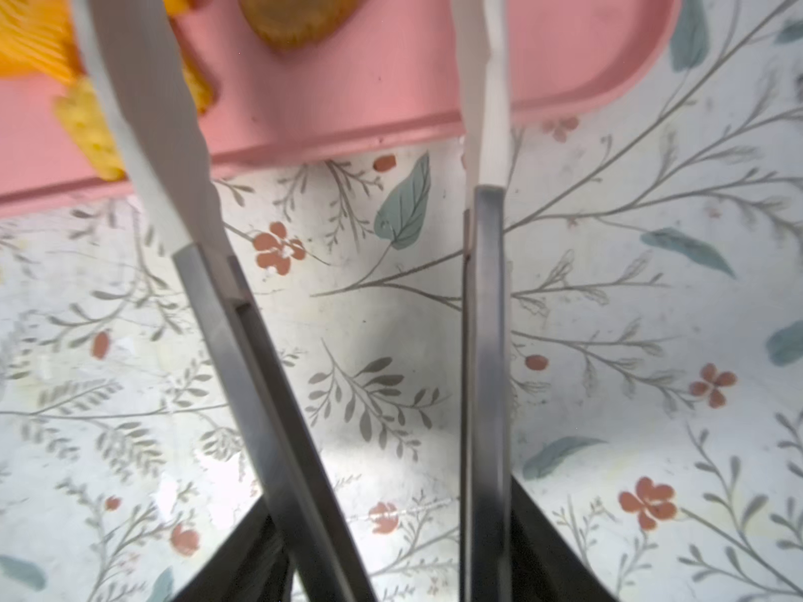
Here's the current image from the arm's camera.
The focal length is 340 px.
Lining up the fingers on the pink tray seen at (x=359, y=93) means moving them 15 mm to the left and 94 mm up.
Projected onto the approach axis, the distance from the fingertips to the pink tray comes to 72 mm.
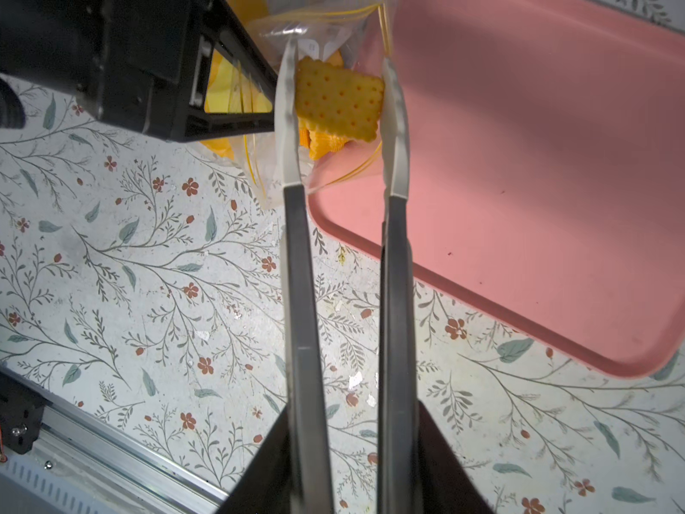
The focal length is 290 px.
Lining up the fingers on the pink tray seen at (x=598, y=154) means moving them 180 mm to the right and 53 mm up.
Projected onto the approach axis, the distance from the fingertips to the pink tray comes to 165 mm.
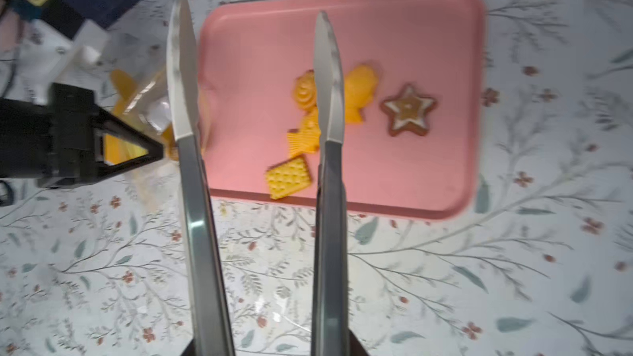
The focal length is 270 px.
Lining up the fingers on the pink tray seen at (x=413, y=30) means moving them 137 mm to the right and 103 mm up.
Projected onto the approach axis, the distance from the fingertips to the pink tray comes to 255 mm.
